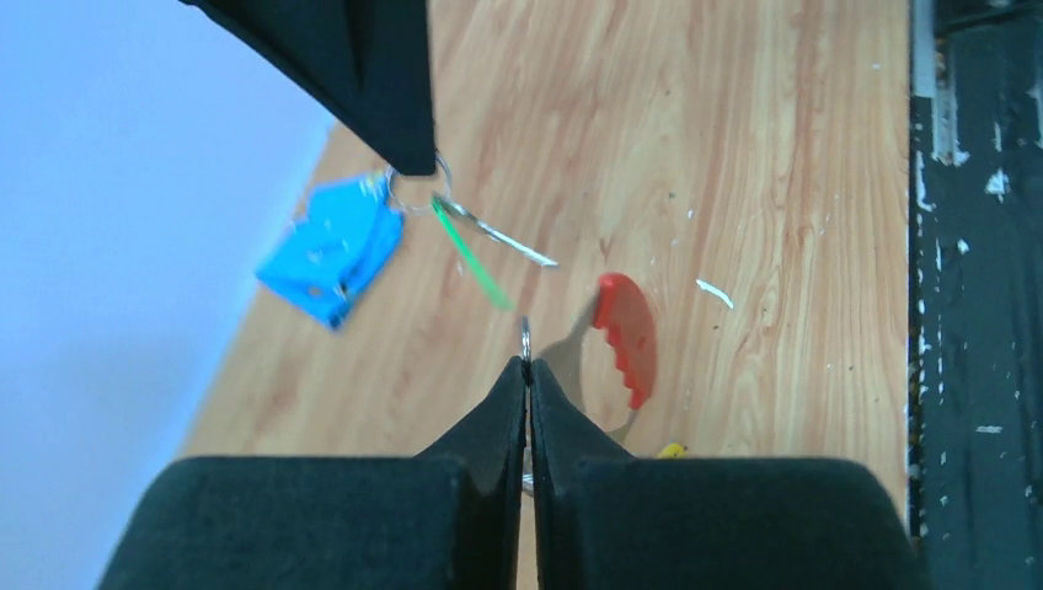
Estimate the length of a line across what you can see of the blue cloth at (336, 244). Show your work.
Physical size ≈ 17.6 cm
Edges: (295, 304), (383, 179)
Apparent size = √((383 - 295)² + (304 - 179)²) = 153 px
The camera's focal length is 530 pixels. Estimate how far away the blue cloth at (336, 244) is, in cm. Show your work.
Depth = focal length × physical size / apparent size = 530 × 17.6 / 153 = 61.0 cm
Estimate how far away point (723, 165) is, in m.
0.41
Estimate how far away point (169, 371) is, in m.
0.64
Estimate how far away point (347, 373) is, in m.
0.53
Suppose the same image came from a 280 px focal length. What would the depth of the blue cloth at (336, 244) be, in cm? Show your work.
Depth = focal length × physical size / apparent size = 280 × 17.6 / 153 = 32.2 cm
